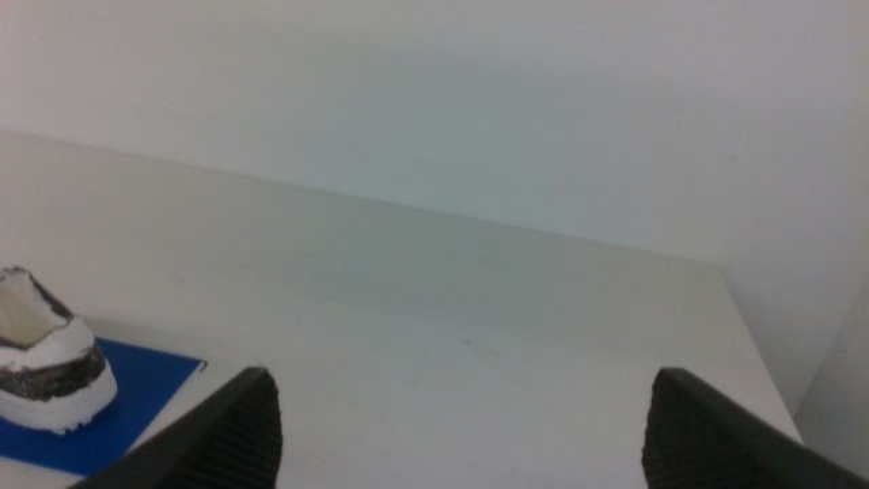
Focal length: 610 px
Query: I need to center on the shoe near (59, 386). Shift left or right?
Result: That's left.
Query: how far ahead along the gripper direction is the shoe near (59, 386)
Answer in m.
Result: Estimated 0.175 meters.
